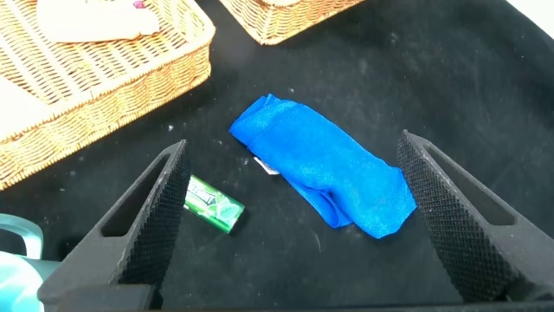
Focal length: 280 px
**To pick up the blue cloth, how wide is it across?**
8.2 cm

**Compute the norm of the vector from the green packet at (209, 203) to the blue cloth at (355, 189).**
14.1 cm

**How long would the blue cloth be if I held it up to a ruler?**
19.8 cm

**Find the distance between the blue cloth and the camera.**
26.8 cm

